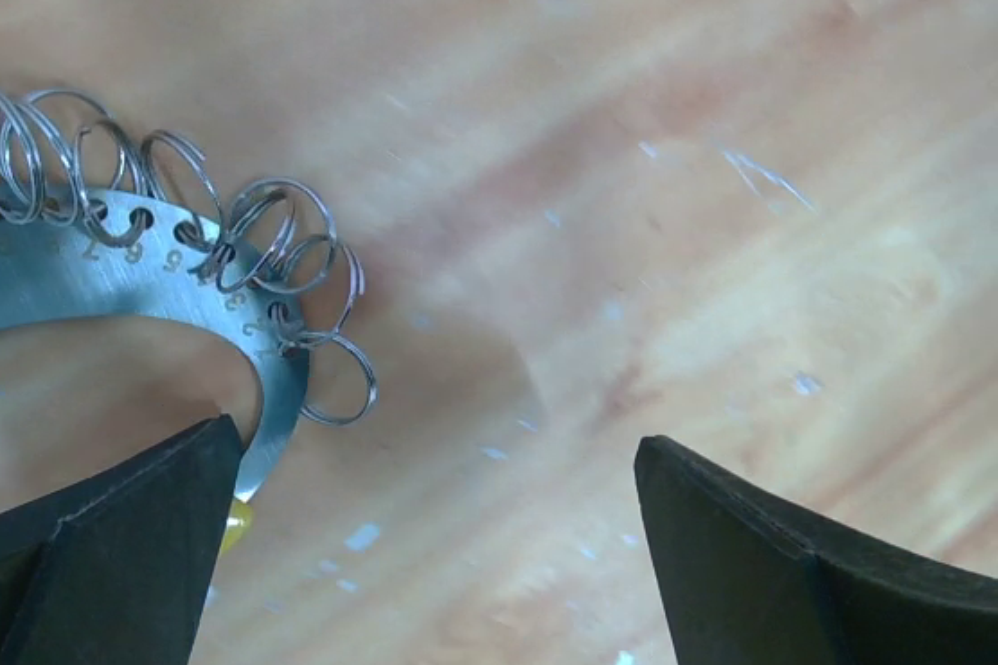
<question>How far back from the lens is the yellow tag?</question>
<answer>~15.7 cm.</answer>
<question>The yellow tag is on the left or the right of the end effector?</question>
<answer>Left.</answer>
